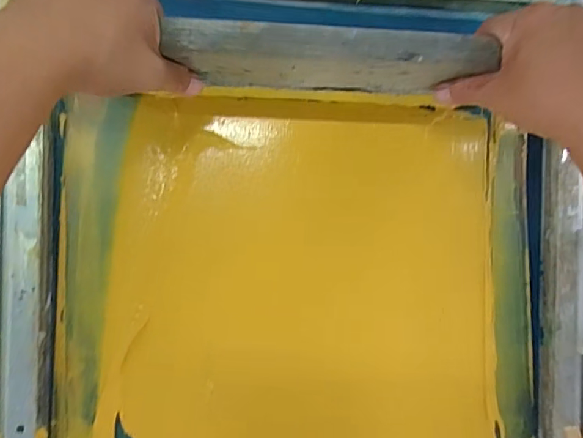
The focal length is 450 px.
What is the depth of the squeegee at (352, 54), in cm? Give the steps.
Opposite edges: (159, 50), (499, 67)
Physical size ≈ 26.2 cm
Apparent size = √((499 − 159)² + (67 − 50)²) = 340 px
Depth = focal length × physical size / apparent size = 450 × 26.2 / 340 = 34.7 cm
